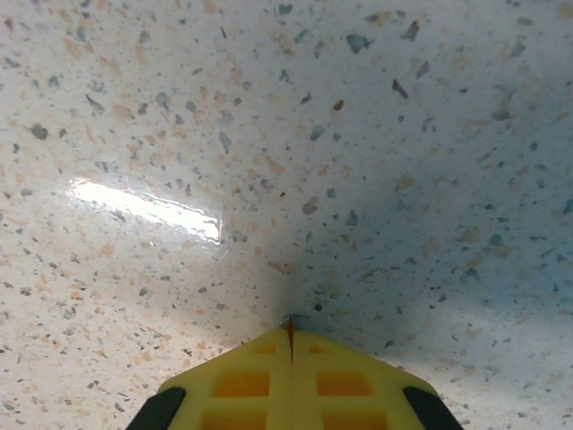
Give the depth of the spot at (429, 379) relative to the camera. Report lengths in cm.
9.7 centimeters
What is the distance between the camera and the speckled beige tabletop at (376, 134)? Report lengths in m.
0.072 meters
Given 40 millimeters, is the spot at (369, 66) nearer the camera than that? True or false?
False
